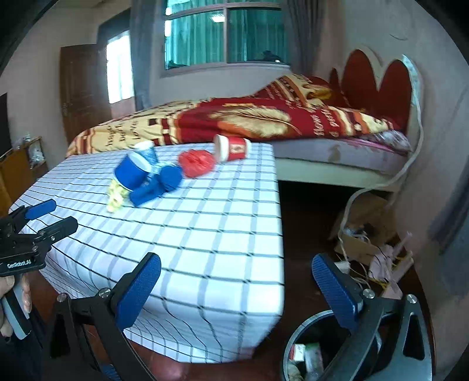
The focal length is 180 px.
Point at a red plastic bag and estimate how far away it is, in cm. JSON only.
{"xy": [196, 163], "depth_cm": 38.1}
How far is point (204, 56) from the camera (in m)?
1.611
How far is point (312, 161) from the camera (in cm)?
65.5
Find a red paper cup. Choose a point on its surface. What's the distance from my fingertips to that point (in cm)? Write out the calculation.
Where the fingertips would meet: at (237, 251), depth ≈ 12.9 cm
Red paper cup: at (230, 148), depth ≈ 42.2 cm
Ahead = object depth − fingertip depth = 42.2 − 12.9 = 29.3 cm
Right of the fingertips ≈ -1.5 cm
Down from the fingertips ≈ -16.5 cm
Total distance = √(ahead² + right² + down²) = √(29.3² + (-1.5)² + (-16.5)²) = 33.7 cm
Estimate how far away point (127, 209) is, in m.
0.304
